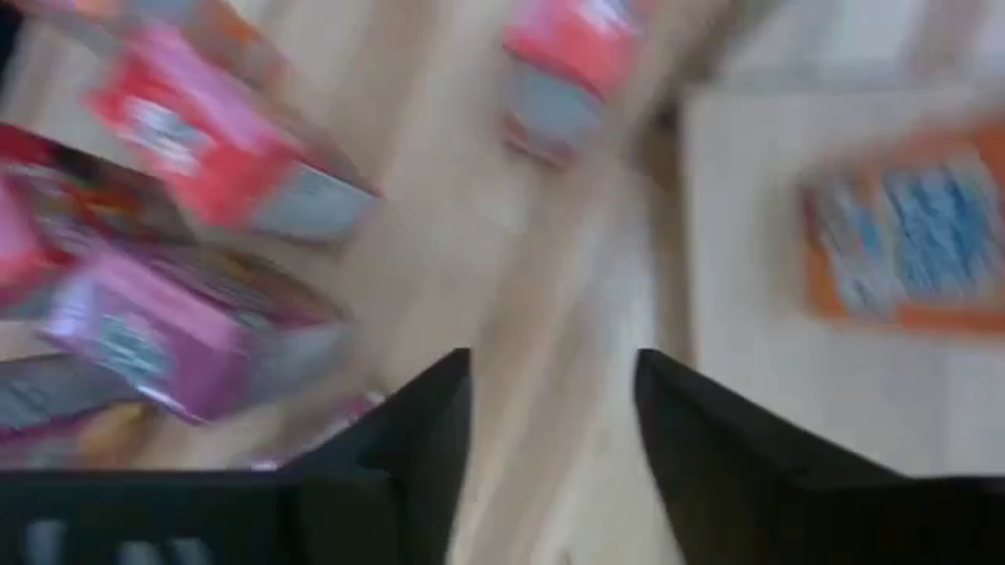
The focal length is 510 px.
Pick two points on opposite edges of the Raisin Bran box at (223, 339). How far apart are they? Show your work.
Actual size: about 9.8 cm
Endpoints: (88, 261), (302, 385)
Apparent size = sqrt((302 - 88)^2 + (385 - 261)^2) = 247 px
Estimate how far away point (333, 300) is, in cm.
30.1
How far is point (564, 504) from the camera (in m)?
0.30
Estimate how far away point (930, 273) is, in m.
0.20
